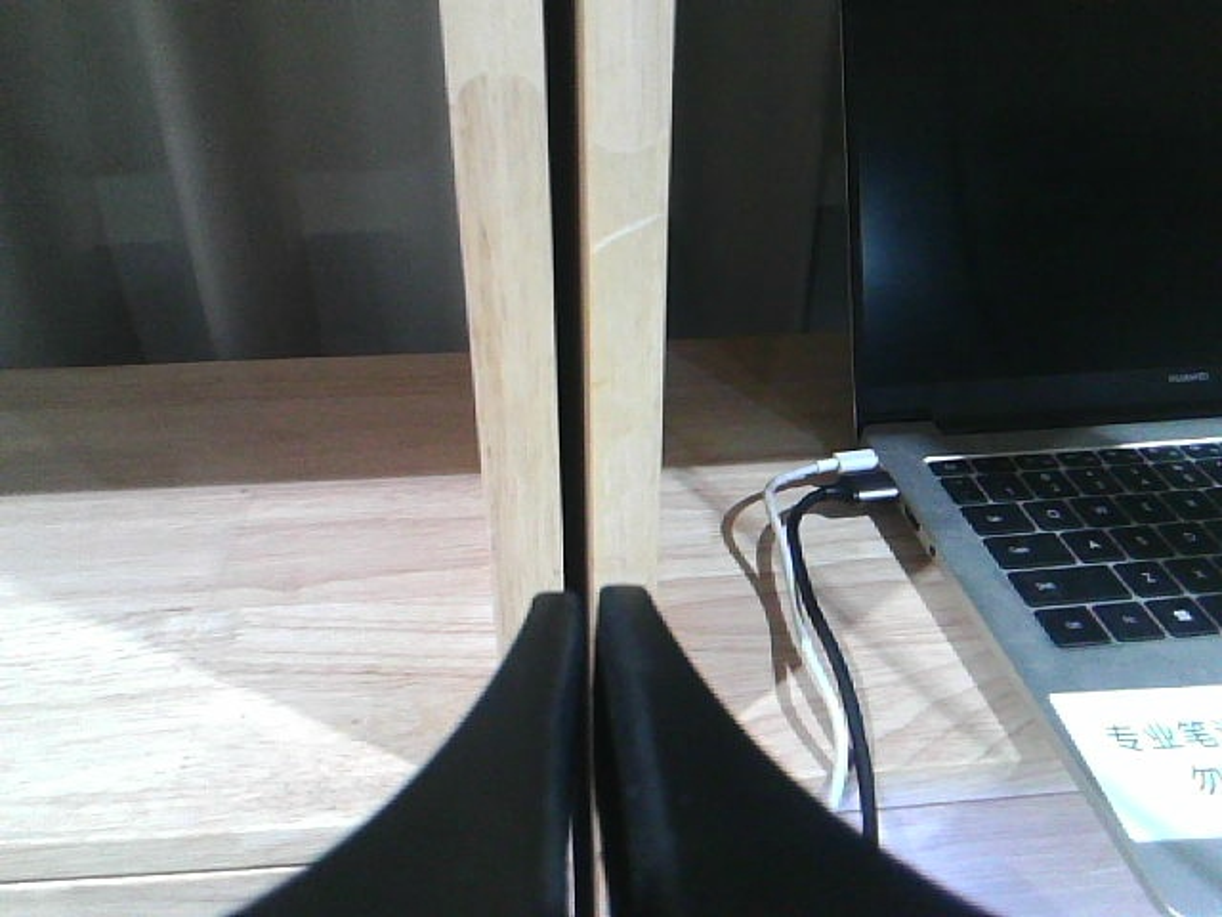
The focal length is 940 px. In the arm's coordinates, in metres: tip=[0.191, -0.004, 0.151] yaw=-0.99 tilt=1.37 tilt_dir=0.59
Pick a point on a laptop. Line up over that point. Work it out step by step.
Laptop: at (1070, 554)
Where the gripper would land: below the picture
Offset right in the picture ~ 0.176 m
Offset up in the picture ~ 0.177 m
Picture right, in the arm's axes = (cos(yaw), sin(yaw)) = (cos(-0.99), sin(-0.99)) = (0.549, -0.836)
Picture up, in the arm's axes = (-sin(yaw), cos(yaw)) = (0.836, 0.549)
Move = offset right * picture right + offset up * picture up = 0.176 * (0.549, -0.836) + 0.177 * (0.836, 0.549) = (0.245, -0.050) m
Goal = tip + move = (0.191, -0.004) + (0.245, -0.050) = (0.436, -0.054) m
Length of the move = sqrt(0.245**2 + (-0.050)**2) = 0.250 m
Lined up before the move (within 0.02 m)? 0.250 >= 0.02, so no
